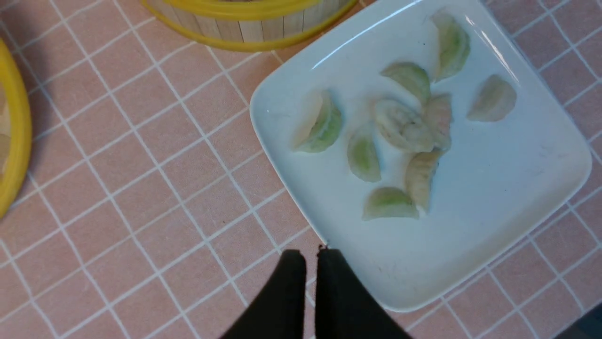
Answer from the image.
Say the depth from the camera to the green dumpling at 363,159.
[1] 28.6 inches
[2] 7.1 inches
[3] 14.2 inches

3

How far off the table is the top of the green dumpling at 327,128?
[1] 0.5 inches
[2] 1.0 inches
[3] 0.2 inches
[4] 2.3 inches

2

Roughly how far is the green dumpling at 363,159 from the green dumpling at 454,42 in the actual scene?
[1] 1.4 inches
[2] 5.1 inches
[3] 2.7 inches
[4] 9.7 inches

2

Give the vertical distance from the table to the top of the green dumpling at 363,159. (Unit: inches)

0.8 inches

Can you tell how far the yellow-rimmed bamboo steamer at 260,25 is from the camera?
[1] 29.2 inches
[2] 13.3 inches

2

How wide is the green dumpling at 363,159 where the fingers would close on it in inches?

1.0 inches

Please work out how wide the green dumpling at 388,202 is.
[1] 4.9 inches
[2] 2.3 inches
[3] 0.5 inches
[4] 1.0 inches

4

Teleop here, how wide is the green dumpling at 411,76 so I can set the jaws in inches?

0.9 inches

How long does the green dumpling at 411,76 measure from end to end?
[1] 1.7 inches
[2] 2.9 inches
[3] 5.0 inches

1

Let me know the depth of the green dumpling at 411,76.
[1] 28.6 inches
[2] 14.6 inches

2

